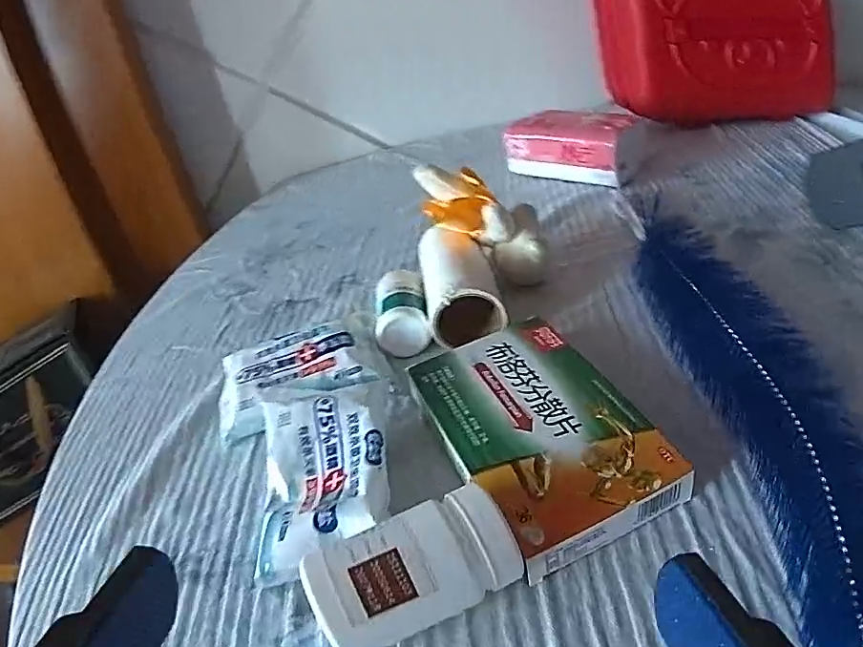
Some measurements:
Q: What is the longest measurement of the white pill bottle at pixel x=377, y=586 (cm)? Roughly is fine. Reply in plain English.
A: The longest side of the white pill bottle at pixel x=377, y=586 is approximately 9 cm.
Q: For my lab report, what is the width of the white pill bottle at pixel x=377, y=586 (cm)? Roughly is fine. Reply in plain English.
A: Width-wise, the white pill bottle at pixel x=377, y=586 comes in at 5 cm.
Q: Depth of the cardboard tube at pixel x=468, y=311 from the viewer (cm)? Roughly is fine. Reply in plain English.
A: The camera is separated from the cardboard tube at pixel x=468, y=311 by 37 cm.
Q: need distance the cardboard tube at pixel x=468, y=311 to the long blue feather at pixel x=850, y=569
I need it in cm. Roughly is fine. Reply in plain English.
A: The actual distance between the cardboard tube at pixel x=468, y=311 and the long blue feather at pixel x=850, y=569 is close to 27 cm.
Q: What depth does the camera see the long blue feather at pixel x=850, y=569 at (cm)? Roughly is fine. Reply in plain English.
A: From where the picture was taken, the long blue feather at pixel x=850, y=569 is about 20 cm away.
